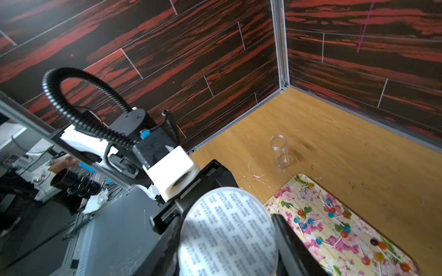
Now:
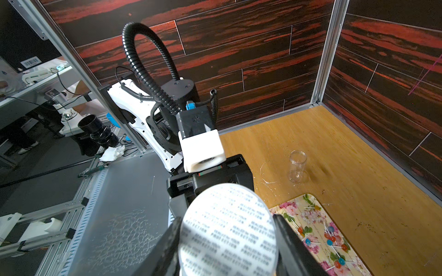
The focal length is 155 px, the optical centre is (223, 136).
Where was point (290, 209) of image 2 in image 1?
[286, 195]
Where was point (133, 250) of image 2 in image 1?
out of view
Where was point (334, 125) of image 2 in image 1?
[305, 101]
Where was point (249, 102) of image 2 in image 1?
[222, 105]
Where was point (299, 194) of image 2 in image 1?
[291, 177]
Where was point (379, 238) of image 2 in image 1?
[374, 193]
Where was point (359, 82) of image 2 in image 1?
[314, 55]
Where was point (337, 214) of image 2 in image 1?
[330, 185]
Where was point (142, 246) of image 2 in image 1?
out of view
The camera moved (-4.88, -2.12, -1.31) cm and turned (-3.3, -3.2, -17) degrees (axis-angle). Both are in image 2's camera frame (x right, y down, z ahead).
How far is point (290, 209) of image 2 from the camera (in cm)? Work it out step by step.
Match in image 1: (286, 195)
Lens distortion: small, but non-square pixels can throw off triangulation
Estimated depth ≈ 51.8 cm
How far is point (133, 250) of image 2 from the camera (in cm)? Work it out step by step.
Match in image 1: out of view, so can't triangulate
Estimated depth ≈ 52.4 cm
